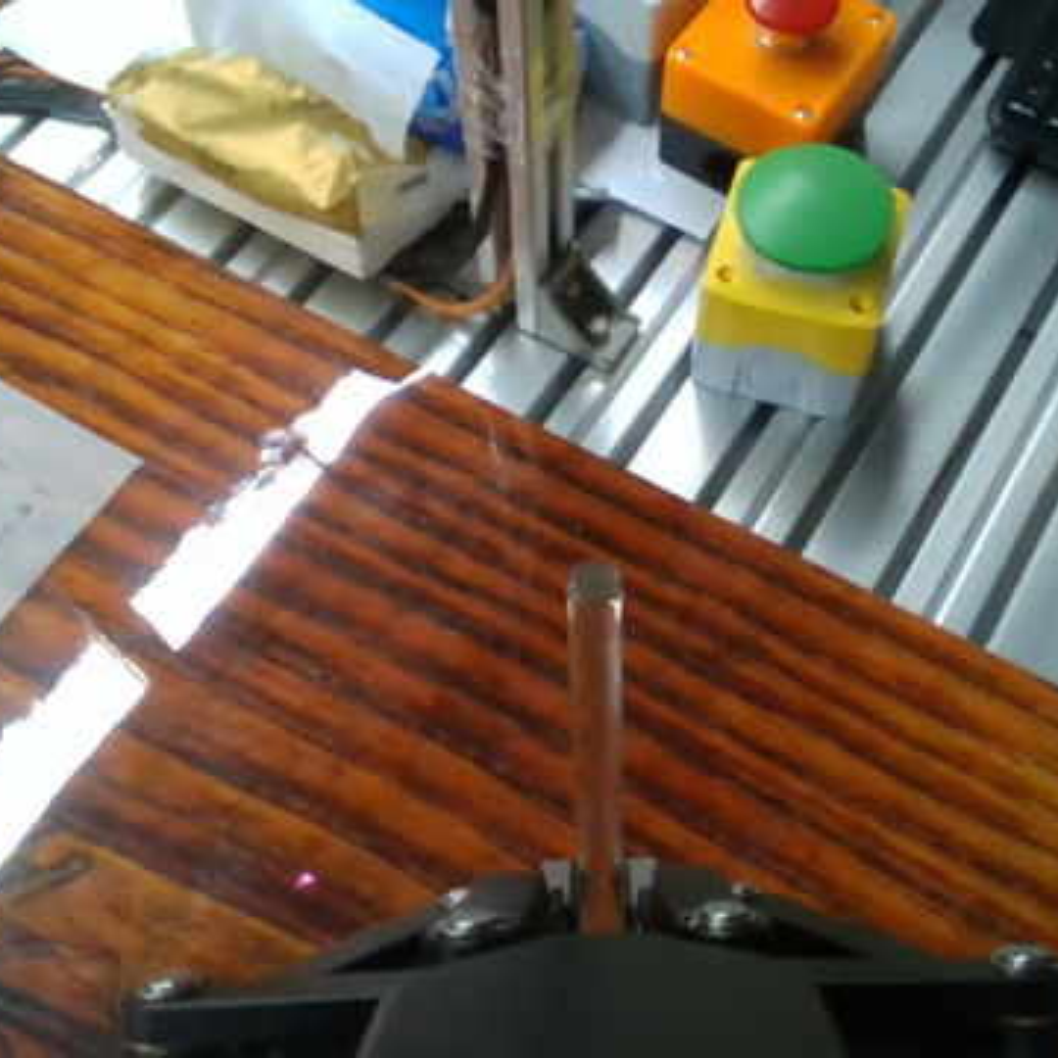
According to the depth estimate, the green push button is 19.6 inches from the camera.
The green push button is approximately 2.3 inches in width.
